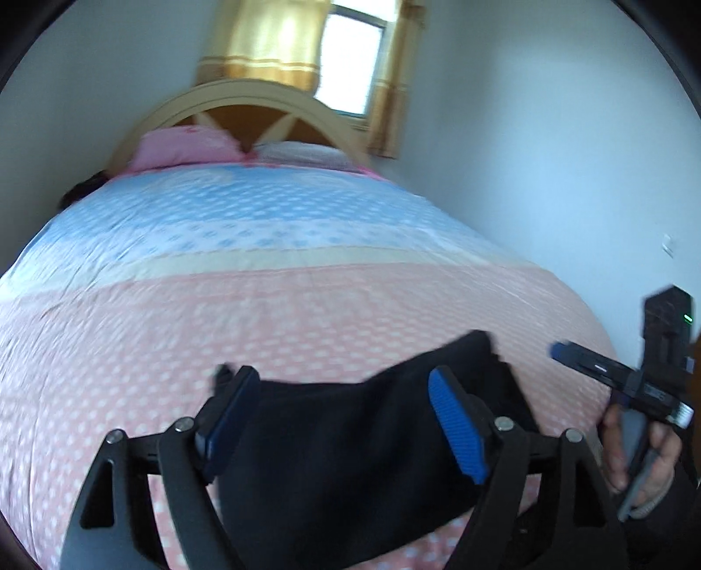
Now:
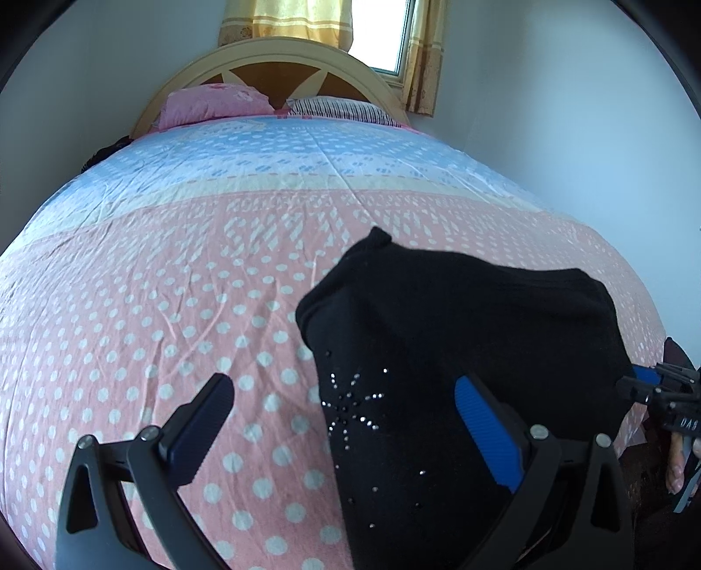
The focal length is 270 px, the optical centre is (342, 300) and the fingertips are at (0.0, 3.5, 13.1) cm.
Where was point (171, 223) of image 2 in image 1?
[150, 304]
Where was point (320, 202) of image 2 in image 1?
[273, 286]
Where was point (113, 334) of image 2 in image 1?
[117, 409]
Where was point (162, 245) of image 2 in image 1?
[144, 328]
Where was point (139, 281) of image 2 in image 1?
[130, 364]
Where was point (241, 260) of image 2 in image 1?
[210, 349]
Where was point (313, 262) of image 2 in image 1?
[267, 352]
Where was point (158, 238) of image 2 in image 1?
[140, 320]
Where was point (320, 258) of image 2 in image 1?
[273, 347]
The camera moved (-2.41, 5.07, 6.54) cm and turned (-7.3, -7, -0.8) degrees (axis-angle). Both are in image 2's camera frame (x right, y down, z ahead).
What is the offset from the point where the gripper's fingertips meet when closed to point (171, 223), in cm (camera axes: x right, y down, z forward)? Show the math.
Same point in image 1: (150, 304)
Lens distortion: too large to triangulate
Depth ~ 25.1 cm
Right of the camera ~ -19.3 cm
Down from the camera ~ -8.7 cm
From the fingertips = (right, down, depth) - fingertips = (-19.3, -8.7, 25.1) - (0.0, 3.5, 13.1) = (-19.3, -12.2, 12.0) cm
Between the fingers? no
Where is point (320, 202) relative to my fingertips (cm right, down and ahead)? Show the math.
Same point in image 1: (273, 286)
Lens distortion: too large to triangulate
Depth ~ 31.8 cm
Right of the camera ~ -2.8 cm
Down from the camera ~ -12.1 cm
From the fingertips = (right, down, depth) - fingertips = (-2.8, -12.1, 31.8) - (0.0, 3.5, 13.1) = (-2.8, -15.6, 18.7) cm
Between the fingers? no
